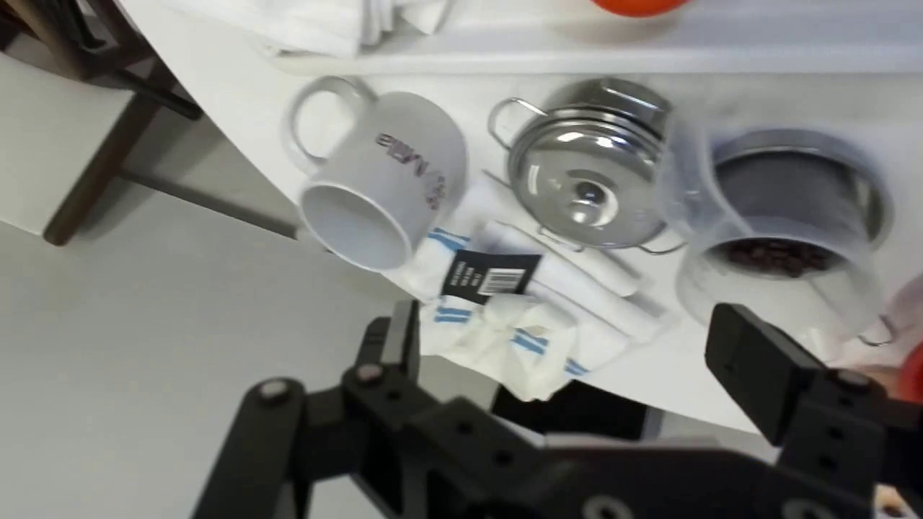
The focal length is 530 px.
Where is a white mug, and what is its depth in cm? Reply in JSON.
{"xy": [389, 179], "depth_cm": 30.9}
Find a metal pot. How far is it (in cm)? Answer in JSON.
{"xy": [585, 150], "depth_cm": 27.5}
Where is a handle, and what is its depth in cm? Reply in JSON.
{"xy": [354, 92], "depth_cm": 34.9}
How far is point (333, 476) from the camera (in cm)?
11.4
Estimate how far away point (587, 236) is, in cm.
31.8
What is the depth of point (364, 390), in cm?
10.9
